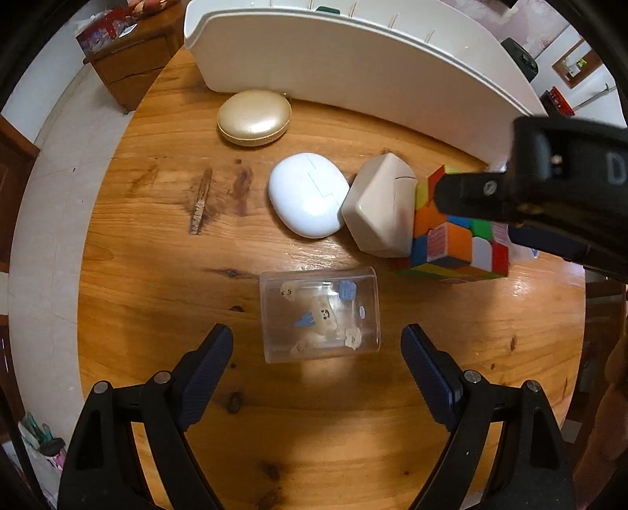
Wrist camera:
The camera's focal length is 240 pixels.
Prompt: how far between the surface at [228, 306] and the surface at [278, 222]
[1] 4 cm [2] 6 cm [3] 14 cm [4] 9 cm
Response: [2] 6 cm

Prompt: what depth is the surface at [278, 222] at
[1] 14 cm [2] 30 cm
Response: [1] 14 cm

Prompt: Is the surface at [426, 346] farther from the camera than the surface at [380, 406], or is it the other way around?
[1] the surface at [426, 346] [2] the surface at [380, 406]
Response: [2] the surface at [380, 406]

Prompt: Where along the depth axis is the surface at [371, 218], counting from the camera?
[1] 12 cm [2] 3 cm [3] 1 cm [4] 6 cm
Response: [1] 12 cm

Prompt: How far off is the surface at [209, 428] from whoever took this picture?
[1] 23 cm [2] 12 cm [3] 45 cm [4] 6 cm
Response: [2] 12 cm

